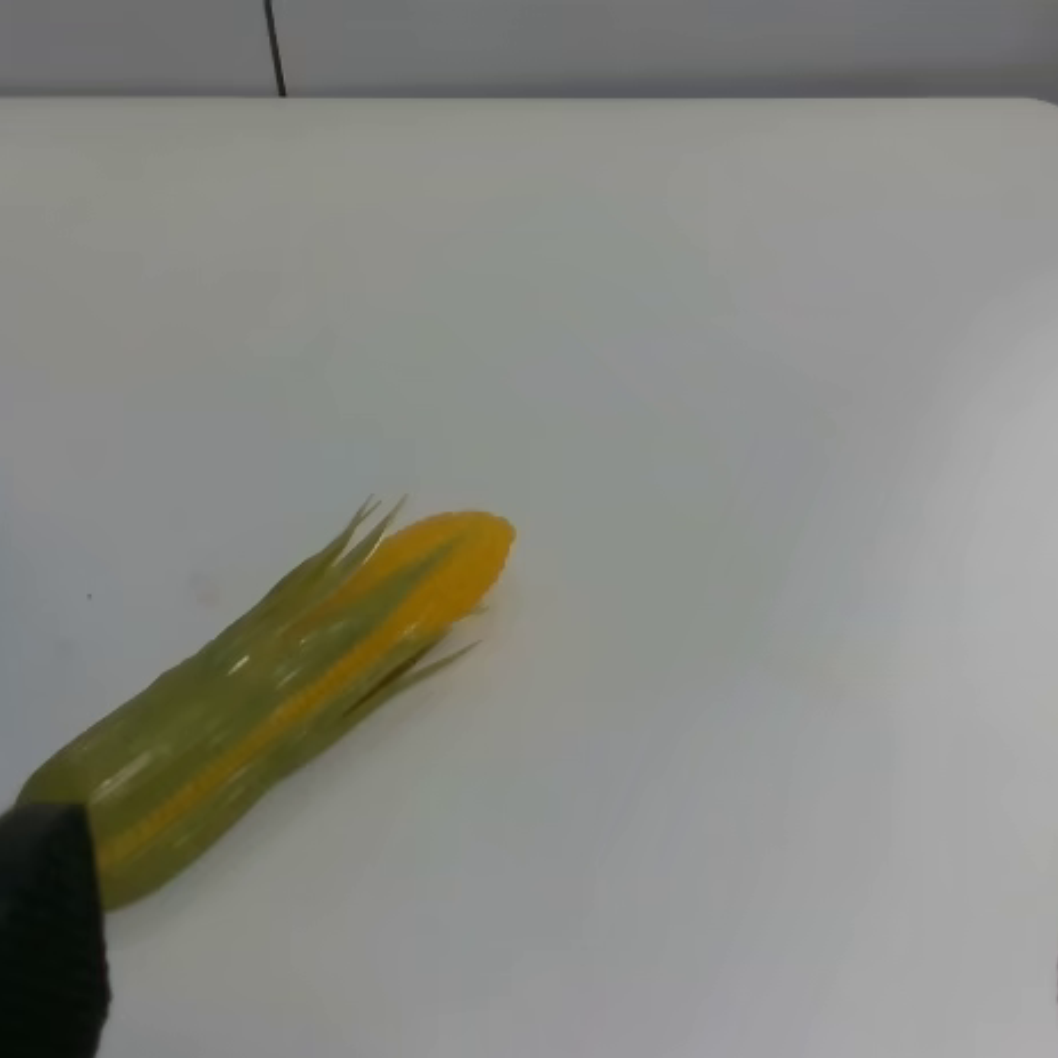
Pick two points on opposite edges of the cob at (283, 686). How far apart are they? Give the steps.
Actual span ≈ 4.7 cm
Opposite edges: (234, 625), (330, 744)
Span in pixels = √((330 - 234)² + (744 - 625)²) = 153 px
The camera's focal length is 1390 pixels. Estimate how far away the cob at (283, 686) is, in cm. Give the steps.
Depth = focal length × actual span / span in pixels = 1390 × 4.7 / 153 = 42.7 cm
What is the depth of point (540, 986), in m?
0.399
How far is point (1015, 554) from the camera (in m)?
0.509
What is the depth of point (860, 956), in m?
0.407
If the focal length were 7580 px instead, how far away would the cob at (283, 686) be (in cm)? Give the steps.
Depth = focal length × actual span / span in pixels = 7580 × 4.7 / 153 = 232.8 cm
